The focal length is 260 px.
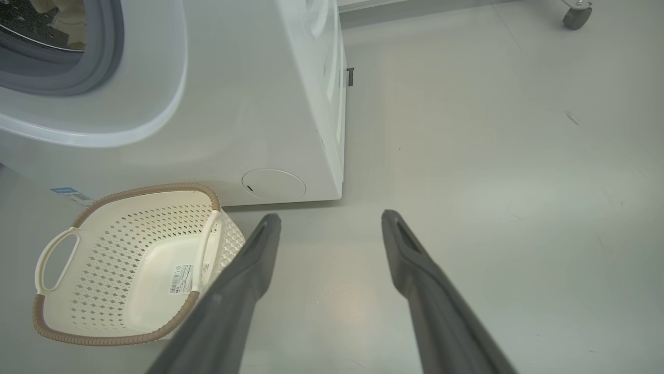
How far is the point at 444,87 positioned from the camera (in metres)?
0.610

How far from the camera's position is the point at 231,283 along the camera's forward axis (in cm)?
7.1

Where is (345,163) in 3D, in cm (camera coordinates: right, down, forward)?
(3.1, -4.3, 54.3)

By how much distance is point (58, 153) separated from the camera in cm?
38.4

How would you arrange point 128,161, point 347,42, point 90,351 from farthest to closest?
point 347,42 > point 90,351 > point 128,161

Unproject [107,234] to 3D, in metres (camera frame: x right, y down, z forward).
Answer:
(-0.413, 0.093, 0.458)

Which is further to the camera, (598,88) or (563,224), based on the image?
(598,88)

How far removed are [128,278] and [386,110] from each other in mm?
649

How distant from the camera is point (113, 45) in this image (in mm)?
255

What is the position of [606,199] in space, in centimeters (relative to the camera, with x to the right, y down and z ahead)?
(45.4, 2.6, 40.0)

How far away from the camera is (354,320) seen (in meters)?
0.380

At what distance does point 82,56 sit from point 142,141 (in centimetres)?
11.6

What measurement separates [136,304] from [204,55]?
1.592 ft

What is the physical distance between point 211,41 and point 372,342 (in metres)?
0.415

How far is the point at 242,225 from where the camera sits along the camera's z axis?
50.2cm

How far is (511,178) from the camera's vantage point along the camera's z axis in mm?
454

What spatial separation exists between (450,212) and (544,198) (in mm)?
158

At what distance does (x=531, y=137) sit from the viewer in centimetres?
49.2

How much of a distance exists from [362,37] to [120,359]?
970mm

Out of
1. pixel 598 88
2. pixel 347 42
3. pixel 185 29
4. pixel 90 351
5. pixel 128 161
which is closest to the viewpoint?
pixel 185 29

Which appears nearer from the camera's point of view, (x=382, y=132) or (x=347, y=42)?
(x=382, y=132)

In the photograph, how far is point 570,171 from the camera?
43.9 cm

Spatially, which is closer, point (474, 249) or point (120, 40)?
point (120, 40)
